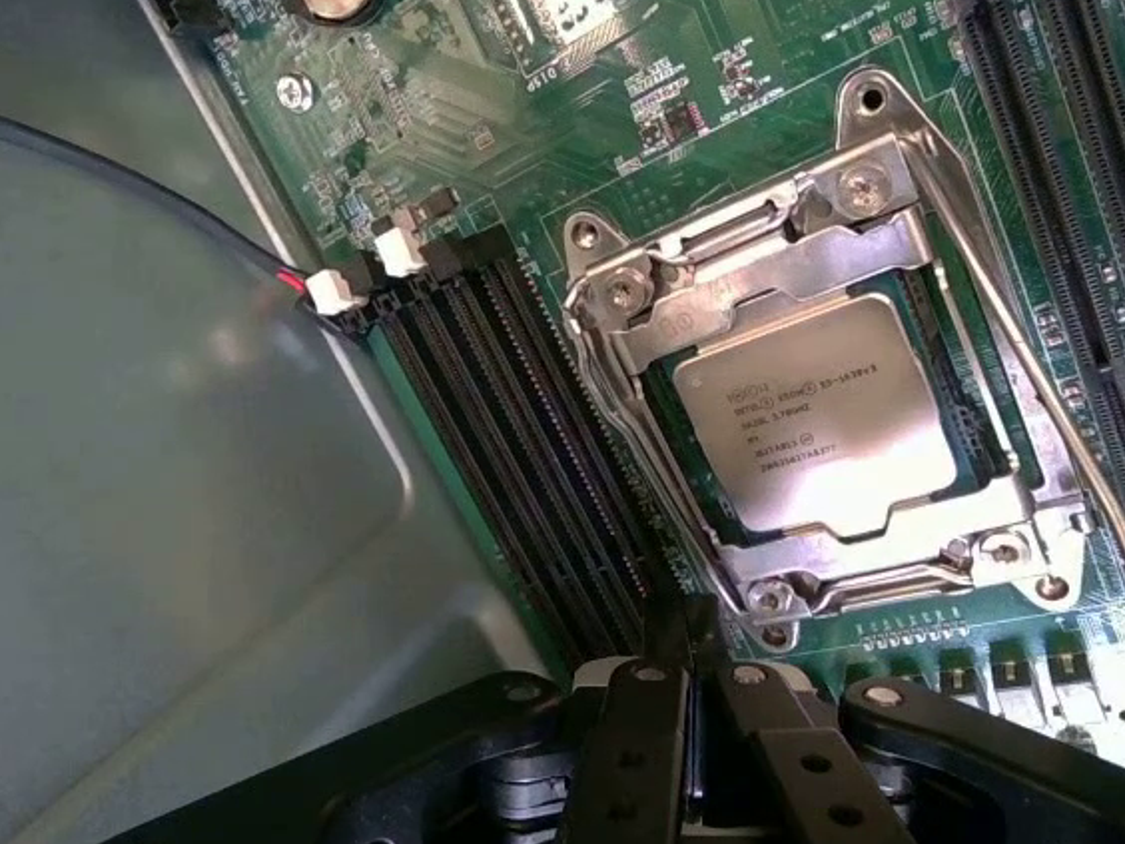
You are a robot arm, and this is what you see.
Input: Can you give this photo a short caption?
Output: Robot gripper over a green circuit board
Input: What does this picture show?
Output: A black gripper reaches over a green computer motherboard with a silver processor in a metal frame and black memory slots on either side.
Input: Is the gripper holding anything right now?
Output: No, it looks empty.
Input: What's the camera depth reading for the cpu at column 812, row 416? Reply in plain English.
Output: Roughly 14 centimeters.
